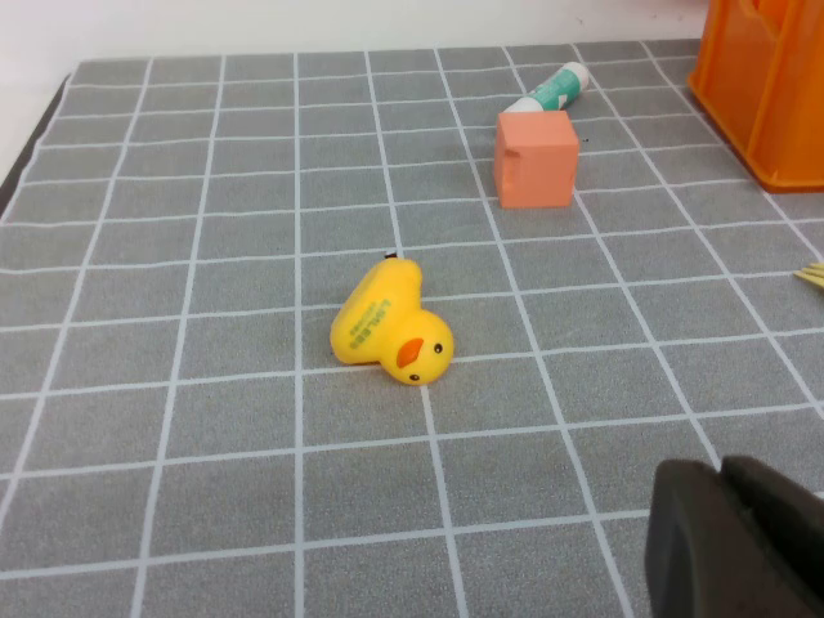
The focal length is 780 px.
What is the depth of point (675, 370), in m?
0.321
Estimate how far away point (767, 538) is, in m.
0.088
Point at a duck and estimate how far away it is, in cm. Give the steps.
Position in the image: (381, 325)
Edge pixels: (346, 301), (452, 336)
Size in pixels = √((452 − 346)² + (336 − 301)²) = 112 px
True size ≈ 4.5 cm
Depth = focal length × true size ÷ size in pixels = 780 × 4.5 ÷ 112 = 31.3 cm
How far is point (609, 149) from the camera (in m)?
0.463
